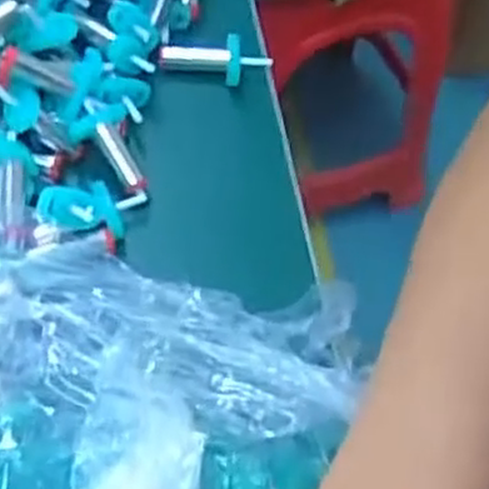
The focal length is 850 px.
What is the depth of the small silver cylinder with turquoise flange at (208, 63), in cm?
48.2
